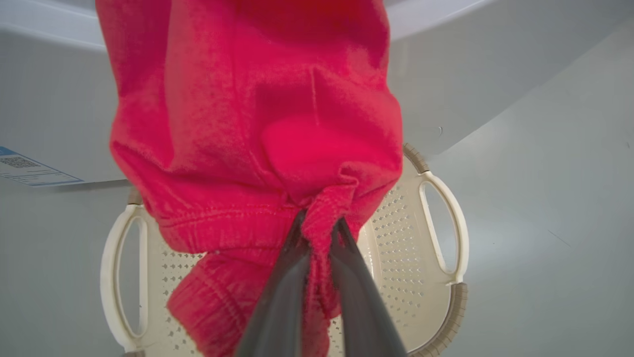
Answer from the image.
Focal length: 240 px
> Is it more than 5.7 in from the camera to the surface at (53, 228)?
Yep.
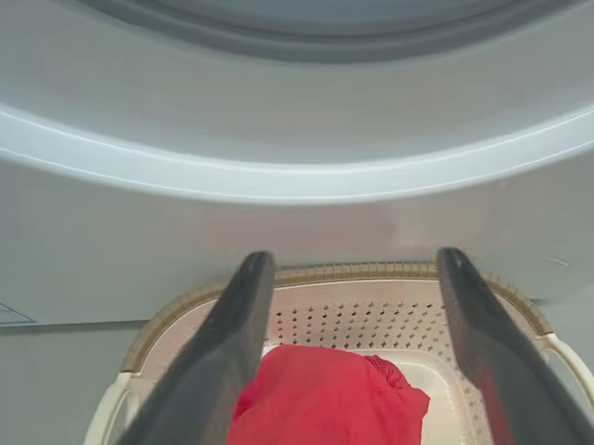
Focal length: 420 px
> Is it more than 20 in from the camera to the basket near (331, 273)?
Nope.
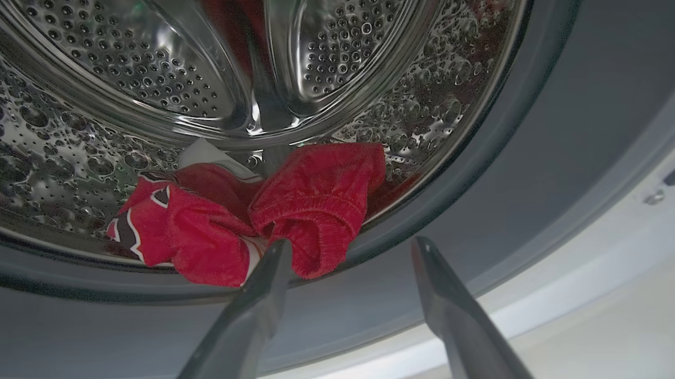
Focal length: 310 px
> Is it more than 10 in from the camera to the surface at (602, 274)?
Nope.
